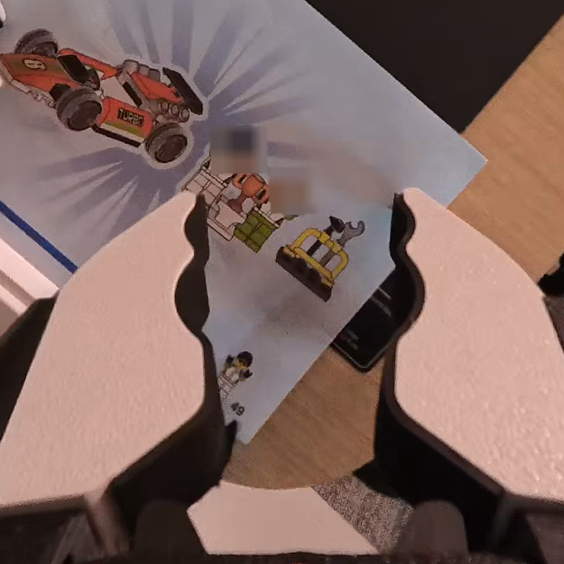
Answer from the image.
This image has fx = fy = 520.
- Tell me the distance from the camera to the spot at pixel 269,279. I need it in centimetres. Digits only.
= 14.2
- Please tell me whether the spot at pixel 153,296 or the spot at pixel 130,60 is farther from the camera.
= spot at pixel 130,60
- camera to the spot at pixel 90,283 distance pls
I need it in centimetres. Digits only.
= 9.7
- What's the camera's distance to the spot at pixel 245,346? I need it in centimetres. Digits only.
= 14.4
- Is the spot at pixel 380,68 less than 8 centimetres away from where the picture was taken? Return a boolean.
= False
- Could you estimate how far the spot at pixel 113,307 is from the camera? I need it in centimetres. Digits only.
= 9.2
